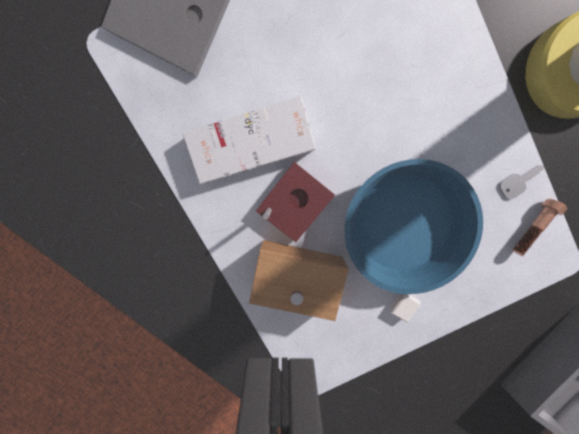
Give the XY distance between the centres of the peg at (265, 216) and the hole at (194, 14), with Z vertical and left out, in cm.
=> 18.7
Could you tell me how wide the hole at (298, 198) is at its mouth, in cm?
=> 1.9
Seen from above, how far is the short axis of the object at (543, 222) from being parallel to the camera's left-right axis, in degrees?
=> 30
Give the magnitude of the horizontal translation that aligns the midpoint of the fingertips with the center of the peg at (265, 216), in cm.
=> 2.5
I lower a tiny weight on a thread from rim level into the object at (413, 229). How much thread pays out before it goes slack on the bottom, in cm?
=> 2.7
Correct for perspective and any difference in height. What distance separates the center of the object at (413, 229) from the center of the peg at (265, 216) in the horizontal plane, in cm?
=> 13.4
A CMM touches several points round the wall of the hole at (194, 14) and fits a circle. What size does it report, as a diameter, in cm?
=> 1.5
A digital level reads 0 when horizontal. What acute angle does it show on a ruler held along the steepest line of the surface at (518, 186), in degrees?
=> 0
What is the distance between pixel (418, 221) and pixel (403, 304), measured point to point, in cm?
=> 8.5
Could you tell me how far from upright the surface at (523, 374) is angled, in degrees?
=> 0
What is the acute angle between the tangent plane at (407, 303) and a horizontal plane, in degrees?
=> 1
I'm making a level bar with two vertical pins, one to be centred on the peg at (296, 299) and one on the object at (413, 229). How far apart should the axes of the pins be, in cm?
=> 12.3
